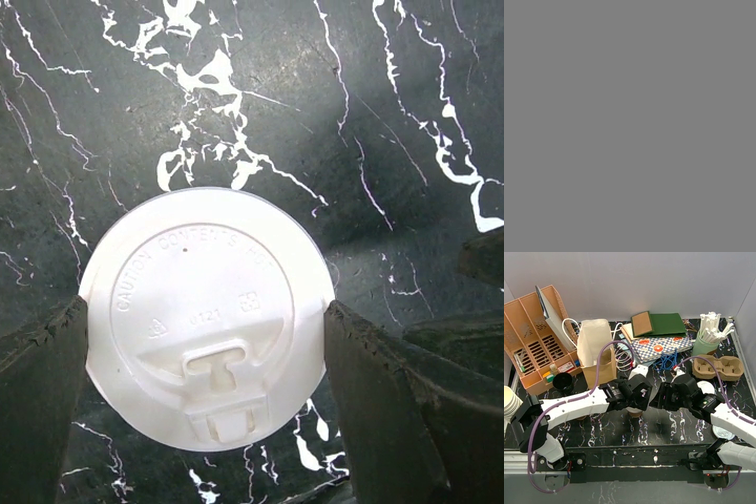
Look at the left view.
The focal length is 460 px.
**What's the lateral misalignment of the white lid near (195, 284) relative to the jaws (cm)? Use a full sentence.**
The left/right gap between the gripper fingers and the white lid near (195, 284) measures 0.3 cm to the left.

